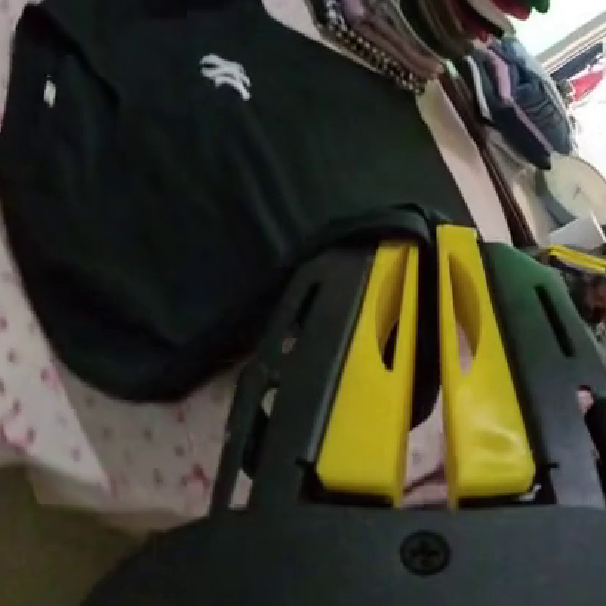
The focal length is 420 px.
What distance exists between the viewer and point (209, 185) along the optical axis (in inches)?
15.21

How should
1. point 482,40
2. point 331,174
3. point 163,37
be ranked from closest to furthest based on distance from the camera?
point 163,37
point 331,174
point 482,40

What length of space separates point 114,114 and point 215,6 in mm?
261

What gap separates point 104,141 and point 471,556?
0.374m

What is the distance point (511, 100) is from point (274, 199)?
0.928 m

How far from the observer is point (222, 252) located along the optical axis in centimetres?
36.5

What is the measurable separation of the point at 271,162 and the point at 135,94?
166mm

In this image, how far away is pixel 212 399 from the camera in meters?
0.315

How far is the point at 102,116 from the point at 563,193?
4.634ft

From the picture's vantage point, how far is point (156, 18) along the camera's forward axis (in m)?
0.394

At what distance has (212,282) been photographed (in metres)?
0.348

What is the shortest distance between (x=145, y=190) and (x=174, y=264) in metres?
0.069

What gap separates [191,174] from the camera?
0.377 metres

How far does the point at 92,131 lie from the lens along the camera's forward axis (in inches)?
12.54

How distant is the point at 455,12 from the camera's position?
692mm

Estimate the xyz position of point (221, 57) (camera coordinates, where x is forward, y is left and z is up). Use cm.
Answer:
(46.3, 11.7, 29.4)

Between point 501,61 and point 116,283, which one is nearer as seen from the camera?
point 116,283

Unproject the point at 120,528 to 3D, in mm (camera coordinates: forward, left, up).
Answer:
(241, 122, -142)

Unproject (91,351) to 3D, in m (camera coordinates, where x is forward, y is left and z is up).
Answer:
(0.267, 0.141, -0.035)

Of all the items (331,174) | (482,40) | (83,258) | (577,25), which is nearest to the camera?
(83,258)

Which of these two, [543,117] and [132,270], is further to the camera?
[543,117]

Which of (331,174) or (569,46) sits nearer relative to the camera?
(331,174)

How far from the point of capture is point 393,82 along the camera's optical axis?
2.712ft
